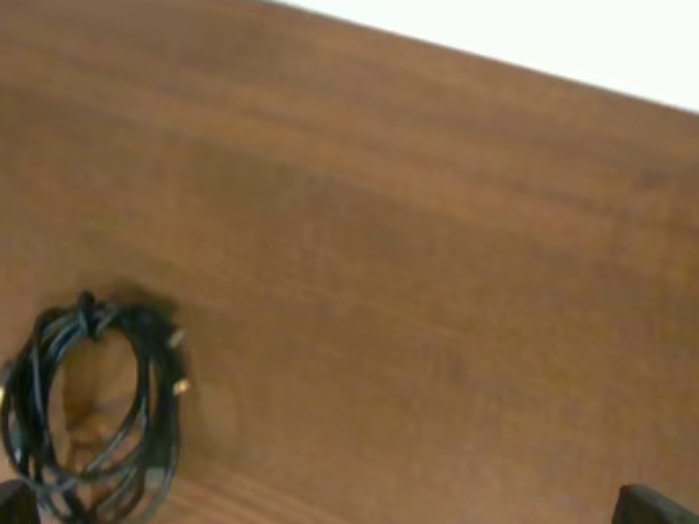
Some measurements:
3D distance between the surface at (579, 68) and the surface at (296, 388): 34.3 centimeters
the surface at (488, 500) z-depth: 44.9 centimeters
sensor-to-surface at (296, 388) distance: 47.6 centimeters
the surface at (406, 459) depth estimate: 45.9 centimeters
Distance (the surface at (630, 266), the surface at (488, 500)): 20.6 centimeters
viewer distance to the surface at (361, 43): 57.6 centimeters
farther of the surface at (579, 68) and the surface at (49, 414): The surface at (579, 68)
the surface at (406, 459) / the surface at (49, 414) distance: 25.9 centimeters
